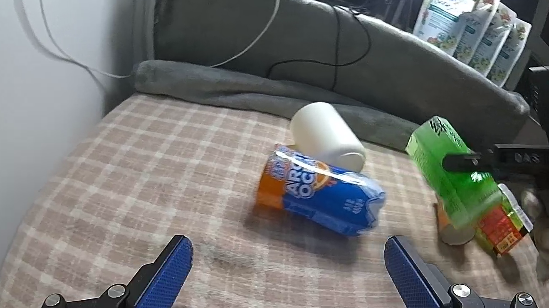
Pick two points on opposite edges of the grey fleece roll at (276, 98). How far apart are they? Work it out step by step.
True size ≈ 6.0 cm
Edge pixels: (273, 115), (281, 80)
Apparent size = √((281 - 273)² + (115 - 80)²) = 36 px
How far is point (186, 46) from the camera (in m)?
0.391
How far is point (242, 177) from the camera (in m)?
0.295
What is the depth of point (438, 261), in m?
0.266
